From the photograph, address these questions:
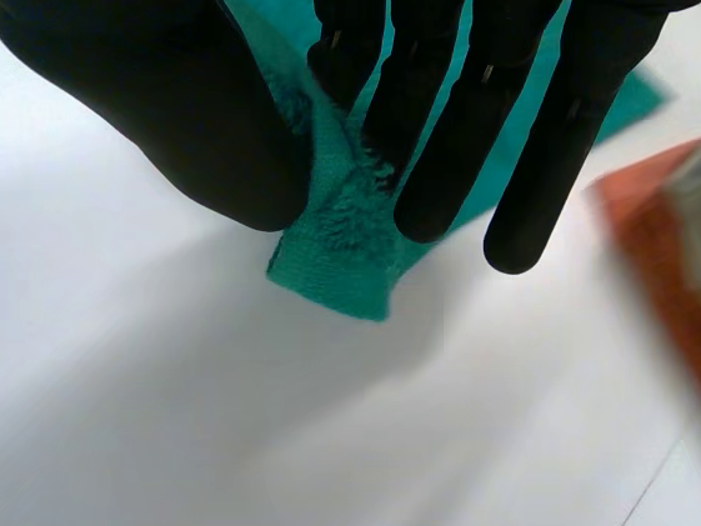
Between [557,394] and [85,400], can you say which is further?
[557,394]

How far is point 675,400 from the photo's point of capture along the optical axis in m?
0.246

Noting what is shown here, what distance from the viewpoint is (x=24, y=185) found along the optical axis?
18.6 centimetres

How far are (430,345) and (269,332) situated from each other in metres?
0.068

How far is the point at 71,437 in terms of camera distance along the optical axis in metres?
0.166

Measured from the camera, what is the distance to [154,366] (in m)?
0.177

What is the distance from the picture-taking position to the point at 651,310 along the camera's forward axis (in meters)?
0.263

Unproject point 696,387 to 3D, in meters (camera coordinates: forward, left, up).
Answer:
(0.253, -0.181, -0.065)

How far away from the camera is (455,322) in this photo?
0.217m

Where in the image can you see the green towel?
(339,253)

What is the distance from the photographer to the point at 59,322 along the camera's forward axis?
0.174m

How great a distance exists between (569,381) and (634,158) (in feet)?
0.594

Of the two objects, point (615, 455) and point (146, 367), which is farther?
point (615, 455)

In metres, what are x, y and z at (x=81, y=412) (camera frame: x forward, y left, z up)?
(0.168, 0.091, -0.051)

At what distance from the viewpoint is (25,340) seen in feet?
0.559

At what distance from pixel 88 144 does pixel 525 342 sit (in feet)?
0.674

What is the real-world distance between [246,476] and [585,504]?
0.477ft
